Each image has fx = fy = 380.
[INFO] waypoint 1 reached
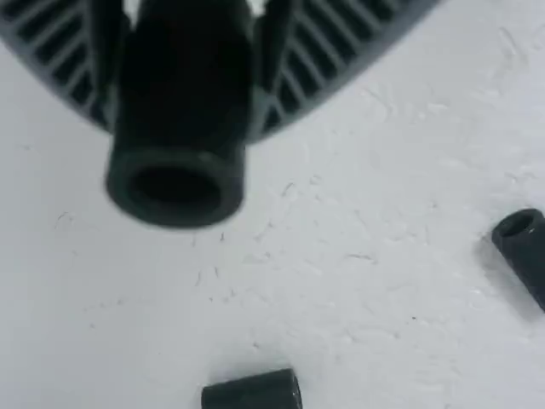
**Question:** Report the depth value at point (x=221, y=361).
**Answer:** 23.0 cm.

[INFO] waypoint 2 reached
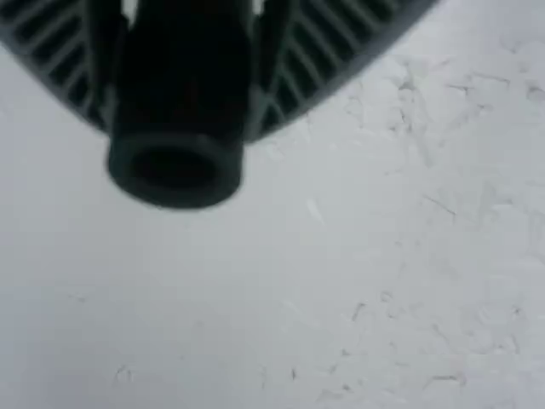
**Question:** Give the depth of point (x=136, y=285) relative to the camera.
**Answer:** 24.4 cm.

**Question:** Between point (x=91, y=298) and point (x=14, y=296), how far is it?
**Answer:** 4.9 cm.

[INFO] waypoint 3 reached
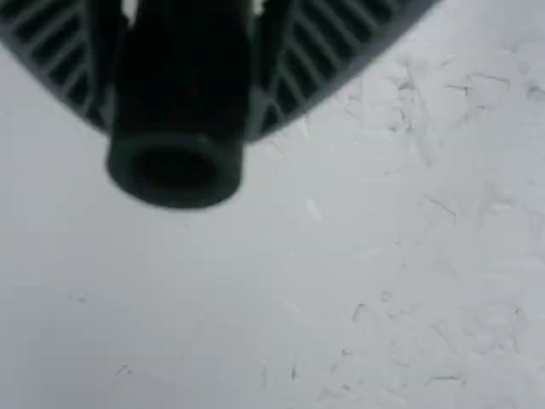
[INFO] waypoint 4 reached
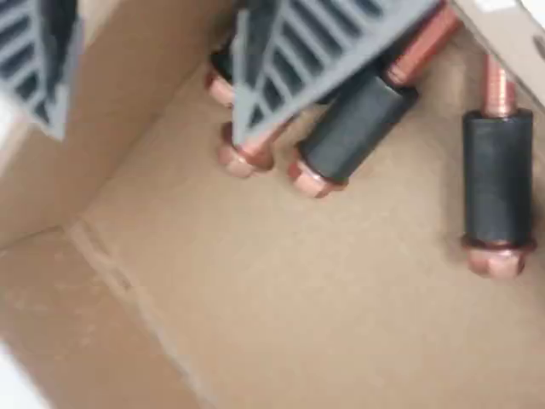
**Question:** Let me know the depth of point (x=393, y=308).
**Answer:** 15.4 cm.

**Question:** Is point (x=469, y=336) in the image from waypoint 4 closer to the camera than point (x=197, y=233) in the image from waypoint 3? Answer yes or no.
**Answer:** Yes.

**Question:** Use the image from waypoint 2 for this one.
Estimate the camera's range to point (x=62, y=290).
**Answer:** 24.4 cm.

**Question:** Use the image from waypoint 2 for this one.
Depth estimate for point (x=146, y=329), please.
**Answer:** 24.1 cm.

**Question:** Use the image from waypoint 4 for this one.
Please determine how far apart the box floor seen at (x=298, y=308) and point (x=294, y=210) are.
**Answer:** 4.3 cm.

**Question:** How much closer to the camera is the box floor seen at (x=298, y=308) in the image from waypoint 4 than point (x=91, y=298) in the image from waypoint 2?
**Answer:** 7.7 cm.

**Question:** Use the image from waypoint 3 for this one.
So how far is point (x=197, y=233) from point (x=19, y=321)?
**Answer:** 12.4 cm.

